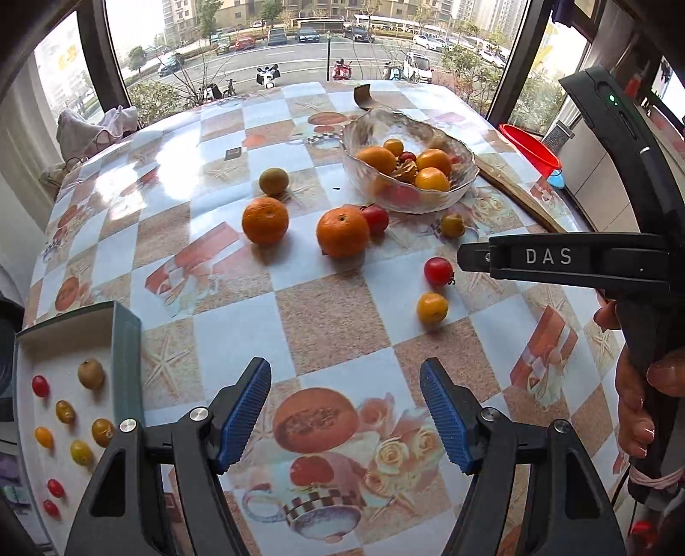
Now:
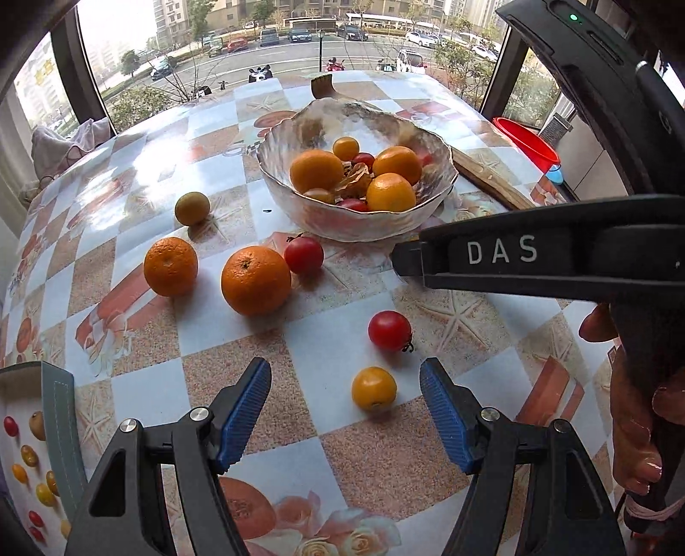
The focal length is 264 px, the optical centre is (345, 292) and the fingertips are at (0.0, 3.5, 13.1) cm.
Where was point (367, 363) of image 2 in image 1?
[425, 292]
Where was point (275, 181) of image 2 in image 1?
[361, 164]
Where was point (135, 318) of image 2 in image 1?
[221, 264]
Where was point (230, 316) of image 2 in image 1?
[316, 261]
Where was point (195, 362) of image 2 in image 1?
[288, 294]
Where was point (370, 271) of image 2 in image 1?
[419, 235]
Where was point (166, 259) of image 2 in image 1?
[269, 212]
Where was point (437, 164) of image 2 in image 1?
[462, 164]
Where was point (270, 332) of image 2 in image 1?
[352, 272]
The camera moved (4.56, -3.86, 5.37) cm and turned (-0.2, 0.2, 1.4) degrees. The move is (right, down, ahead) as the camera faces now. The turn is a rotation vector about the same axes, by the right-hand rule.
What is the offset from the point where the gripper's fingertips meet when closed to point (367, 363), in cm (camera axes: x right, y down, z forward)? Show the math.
Same point in image 1: (425, 292)
Lens distortion: small
Without the rotation = (425, 292) rotated by (0.2, -0.2, -1.4) degrees = (424, 289)
Disparity in y = 289 - 363 = -74 px
Pixels from centre = 289 - 292 = -3 px
Depth = (focal length × move down - pixels from centre × move ahead) / disparity = (264 × (-3.86) - (-3) × 5.37) / (-74) = (-1019.04 - (-16.11)) / (-74) = -1002.93 / (-74) = 13.6 cm
Right of the camera = (x - centre x) × depth / focal length = (367 - 345) × 13.6 / 264 = 1.1 cm
Down from the camera = (y - centre y) × depth / focal length = (363 - 292) × 13.6 / 264 = 3.7 cm
From the fingertips = (right, down, depth) - fingertips = (1.1, 3.7, 13.6) - (0.0, 3.5, 13.1) = (1.1, 0.2, 0.5) cm
Between the fingers? yes
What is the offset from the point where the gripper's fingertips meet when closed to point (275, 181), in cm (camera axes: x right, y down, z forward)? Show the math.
Same point in image 1: (361, 164)
Lens distortion: too large to triangulate
Estimated depth ≈ 12.1 cm
Right of the camera ≈ -3.5 cm
Down from the camera ≈ -5.5 cm
From the fingertips = (right, down, depth) - fingertips = (-3.5, -5.5, 12.1) - (0.0, 3.5, 13.1) = (-3.5, -9.0, -1.0) cm
Between the fingers? no
